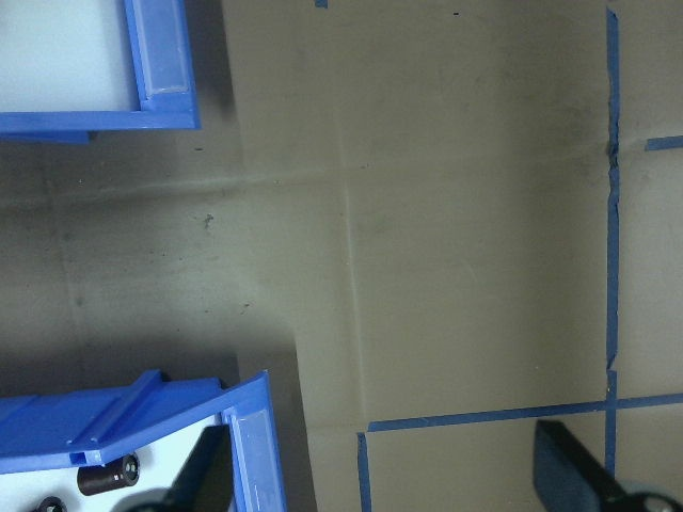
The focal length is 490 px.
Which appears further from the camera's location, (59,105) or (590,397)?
(590,397)

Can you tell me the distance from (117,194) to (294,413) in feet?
0.83

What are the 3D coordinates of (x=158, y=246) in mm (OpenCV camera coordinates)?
(-165, -7, 435)

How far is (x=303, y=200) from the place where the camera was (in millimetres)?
429

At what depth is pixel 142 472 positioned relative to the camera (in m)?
0.46

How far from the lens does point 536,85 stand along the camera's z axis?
41.5 cm

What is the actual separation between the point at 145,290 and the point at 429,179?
0.27 metres

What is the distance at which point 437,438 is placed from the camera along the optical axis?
471 mm

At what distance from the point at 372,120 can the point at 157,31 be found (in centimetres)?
17.6

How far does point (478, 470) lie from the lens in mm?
478

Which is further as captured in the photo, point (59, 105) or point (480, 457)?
point (480, 457)

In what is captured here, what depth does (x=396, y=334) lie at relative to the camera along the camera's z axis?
45.2cm

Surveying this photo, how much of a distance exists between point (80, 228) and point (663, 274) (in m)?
0.52

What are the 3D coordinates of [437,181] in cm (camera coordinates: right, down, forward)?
(7.9, -6.4, 42.8)

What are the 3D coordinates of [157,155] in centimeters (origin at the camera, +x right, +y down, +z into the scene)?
(-16.1, -8.5, 42.1)

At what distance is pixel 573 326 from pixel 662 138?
0.594ft

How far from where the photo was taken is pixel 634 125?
422 millimetres

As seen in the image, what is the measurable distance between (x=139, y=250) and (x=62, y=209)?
0.241ft

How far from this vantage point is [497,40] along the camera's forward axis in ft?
1.34

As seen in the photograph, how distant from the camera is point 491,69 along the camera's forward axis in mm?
412
